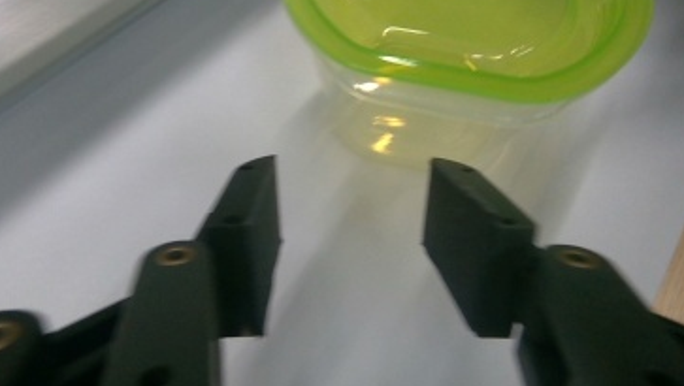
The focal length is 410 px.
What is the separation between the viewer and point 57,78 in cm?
17.5

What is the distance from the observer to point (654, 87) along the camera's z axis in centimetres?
19.0

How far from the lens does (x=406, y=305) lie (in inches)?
5.33

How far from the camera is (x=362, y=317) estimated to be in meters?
0.13

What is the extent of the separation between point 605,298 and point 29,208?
6.94 inches

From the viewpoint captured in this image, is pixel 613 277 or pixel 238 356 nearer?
pixel 613 277

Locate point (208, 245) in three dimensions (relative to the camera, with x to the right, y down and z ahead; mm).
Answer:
(-26, 10, 77)

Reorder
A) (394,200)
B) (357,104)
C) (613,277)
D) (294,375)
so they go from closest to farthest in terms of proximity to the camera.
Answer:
(613,277) → (294,375) → (394,200) → (357,104)

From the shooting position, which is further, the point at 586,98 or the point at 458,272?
the point at 586,98

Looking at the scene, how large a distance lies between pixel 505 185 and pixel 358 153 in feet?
0.19

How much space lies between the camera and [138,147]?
0.16 m

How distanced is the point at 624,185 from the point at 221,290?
161mm

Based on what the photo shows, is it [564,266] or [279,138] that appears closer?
[564,266]

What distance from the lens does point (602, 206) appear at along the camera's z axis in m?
0.16

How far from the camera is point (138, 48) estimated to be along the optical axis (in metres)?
0.19

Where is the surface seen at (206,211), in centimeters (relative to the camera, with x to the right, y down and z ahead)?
(-5.0, 0.7, 14.8)

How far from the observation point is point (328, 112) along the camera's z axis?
0.571 ft

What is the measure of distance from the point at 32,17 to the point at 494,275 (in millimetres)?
208

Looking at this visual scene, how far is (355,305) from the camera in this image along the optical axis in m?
0.13

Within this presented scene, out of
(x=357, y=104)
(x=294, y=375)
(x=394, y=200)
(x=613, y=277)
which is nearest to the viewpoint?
(x=613, y=277)

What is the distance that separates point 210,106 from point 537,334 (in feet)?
0.49

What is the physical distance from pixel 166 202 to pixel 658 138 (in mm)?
201

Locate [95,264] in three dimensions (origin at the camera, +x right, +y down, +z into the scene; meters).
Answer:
(-0.085, 0.025, 0.136)
